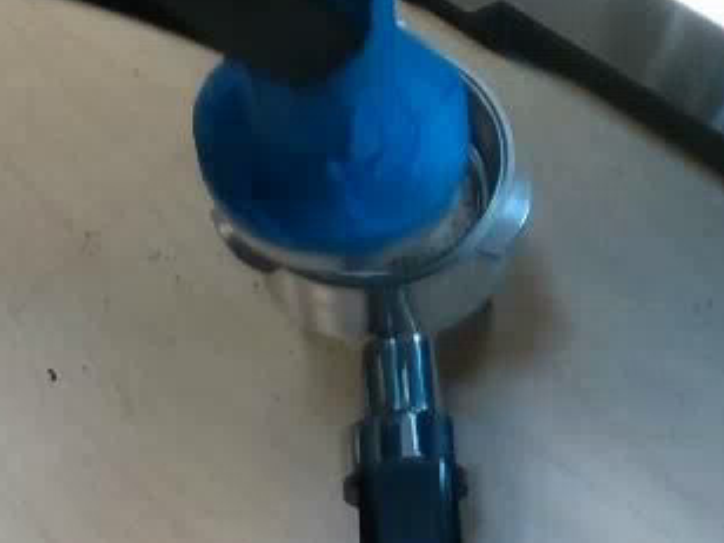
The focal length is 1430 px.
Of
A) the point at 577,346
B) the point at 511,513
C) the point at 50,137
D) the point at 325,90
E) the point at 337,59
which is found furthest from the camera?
the point at 50,137

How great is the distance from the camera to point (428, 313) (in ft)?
0.970

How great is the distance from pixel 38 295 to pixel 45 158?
0.143 ft

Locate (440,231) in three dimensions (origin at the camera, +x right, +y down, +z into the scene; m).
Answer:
(0.015, -0.008, 0.273)

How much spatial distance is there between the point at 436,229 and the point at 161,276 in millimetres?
114

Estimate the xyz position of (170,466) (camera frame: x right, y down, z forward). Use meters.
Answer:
(-0.044, 0.045, 0.333)

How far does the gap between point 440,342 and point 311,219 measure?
92mm

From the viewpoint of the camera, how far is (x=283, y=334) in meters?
0.351

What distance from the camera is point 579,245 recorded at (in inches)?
14.04

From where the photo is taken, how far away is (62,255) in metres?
0.372

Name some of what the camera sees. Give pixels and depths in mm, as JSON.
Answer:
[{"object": "tamper", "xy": [346, 139], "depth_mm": 253}, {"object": "metal holder", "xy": [487, 222], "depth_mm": 286}]

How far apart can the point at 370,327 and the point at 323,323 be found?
0.034ft

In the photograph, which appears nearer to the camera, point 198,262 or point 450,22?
point 198,262

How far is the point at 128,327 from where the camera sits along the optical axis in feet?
1.170

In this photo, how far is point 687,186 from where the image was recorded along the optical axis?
1.194 feet

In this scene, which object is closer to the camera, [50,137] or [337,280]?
[337,280]

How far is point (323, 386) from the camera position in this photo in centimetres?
34.1

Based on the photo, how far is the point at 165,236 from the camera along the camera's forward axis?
0.372m
